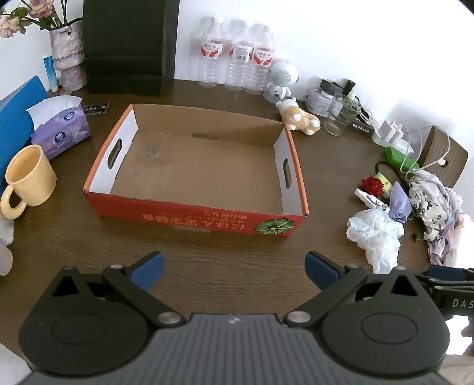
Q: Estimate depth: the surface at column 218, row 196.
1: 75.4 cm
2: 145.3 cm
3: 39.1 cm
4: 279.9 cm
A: 3
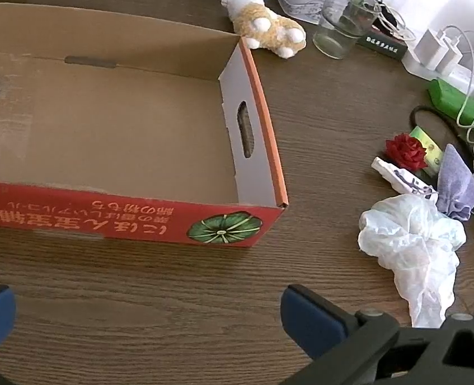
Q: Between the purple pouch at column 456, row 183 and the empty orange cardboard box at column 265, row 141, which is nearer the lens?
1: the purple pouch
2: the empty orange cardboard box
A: 2
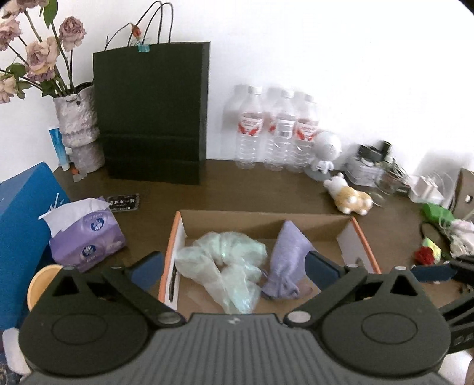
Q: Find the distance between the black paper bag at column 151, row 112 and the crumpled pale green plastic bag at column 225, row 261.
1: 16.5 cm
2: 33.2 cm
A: 2
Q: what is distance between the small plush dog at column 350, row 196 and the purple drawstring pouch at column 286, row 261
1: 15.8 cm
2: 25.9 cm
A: 2
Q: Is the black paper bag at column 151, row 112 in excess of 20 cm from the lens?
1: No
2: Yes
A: 2
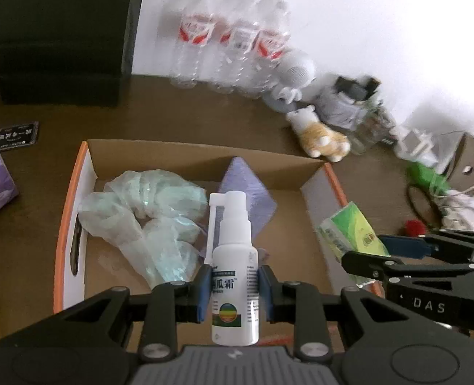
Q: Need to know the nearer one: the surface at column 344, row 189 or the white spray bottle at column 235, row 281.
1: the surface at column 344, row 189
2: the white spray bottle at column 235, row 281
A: 2
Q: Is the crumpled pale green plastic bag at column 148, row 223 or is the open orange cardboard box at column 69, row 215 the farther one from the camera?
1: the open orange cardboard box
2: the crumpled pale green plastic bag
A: 2
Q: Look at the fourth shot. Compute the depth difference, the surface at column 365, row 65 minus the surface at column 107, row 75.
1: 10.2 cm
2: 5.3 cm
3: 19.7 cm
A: 3
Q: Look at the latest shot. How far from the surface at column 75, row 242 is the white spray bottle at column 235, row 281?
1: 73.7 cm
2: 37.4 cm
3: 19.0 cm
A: 3
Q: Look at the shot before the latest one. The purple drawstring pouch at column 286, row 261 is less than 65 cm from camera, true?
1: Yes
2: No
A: 1
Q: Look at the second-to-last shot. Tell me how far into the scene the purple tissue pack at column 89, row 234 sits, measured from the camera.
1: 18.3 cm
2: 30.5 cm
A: 2
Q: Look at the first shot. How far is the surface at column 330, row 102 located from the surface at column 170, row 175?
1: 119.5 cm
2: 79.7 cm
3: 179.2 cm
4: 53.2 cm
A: 4
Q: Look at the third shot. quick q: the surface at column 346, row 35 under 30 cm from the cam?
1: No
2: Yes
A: 1
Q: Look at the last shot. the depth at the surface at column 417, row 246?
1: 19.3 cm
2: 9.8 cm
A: 1
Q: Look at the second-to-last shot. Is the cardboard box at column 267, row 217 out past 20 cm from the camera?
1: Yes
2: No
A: 1
